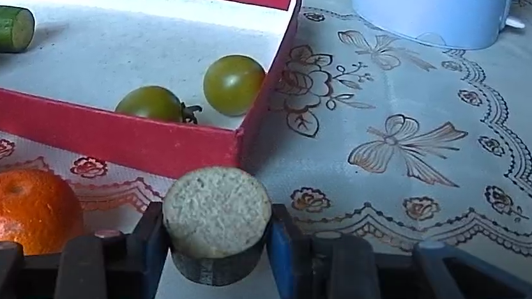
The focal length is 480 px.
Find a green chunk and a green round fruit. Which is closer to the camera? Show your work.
Green chunk: at (6, 28), depth ≈ 30.8 cm
Green round fruit: at (233, 80), depth ≈ 25.1 cm
Comparison: 25.1 < 30.8
Closer: green round fruit
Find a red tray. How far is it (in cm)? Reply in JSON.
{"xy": [112, 31], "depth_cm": 35.8}
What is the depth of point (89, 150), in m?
0.229
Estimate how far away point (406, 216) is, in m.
0.201
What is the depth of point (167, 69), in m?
0.310
